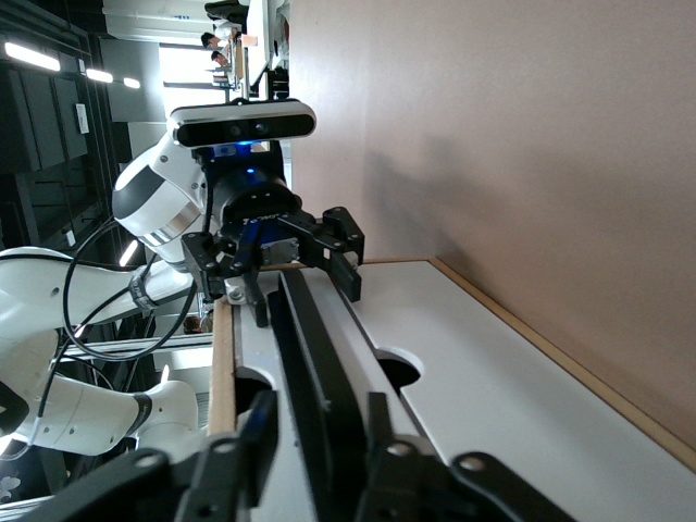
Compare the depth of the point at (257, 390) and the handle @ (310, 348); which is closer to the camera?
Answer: handle @ (310, 348)
